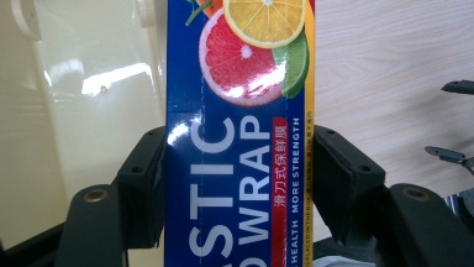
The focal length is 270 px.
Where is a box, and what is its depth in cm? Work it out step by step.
Position in the image: (238, 166)
Opposite edges: (165, 127), (312, 129)
Size in the image = sqrt((312 - 165)^2 + (129 - 127)^2) = 147 px
True size: about 5.0 cm
Depth = focal length * true size / size in the image = 270 * 5.0 / 147 = 9.2 cm
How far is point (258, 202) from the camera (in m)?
0.089
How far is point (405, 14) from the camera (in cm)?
41.6
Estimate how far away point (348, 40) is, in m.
0.401
